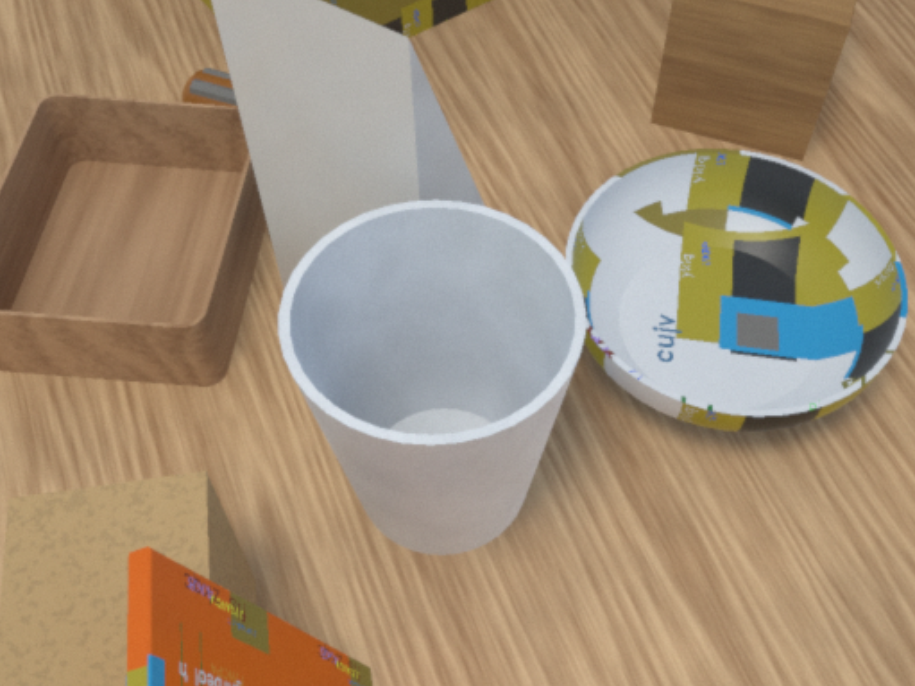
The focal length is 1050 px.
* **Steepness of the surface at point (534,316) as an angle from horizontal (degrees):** 82
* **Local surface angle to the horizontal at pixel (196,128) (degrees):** 90
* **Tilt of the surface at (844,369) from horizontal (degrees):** 44
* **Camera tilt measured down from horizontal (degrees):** 54
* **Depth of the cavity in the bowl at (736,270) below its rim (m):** 0.032
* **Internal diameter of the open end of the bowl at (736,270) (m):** 0.121
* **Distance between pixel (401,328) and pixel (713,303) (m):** 0.135
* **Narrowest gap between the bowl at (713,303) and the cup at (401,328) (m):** 0.028
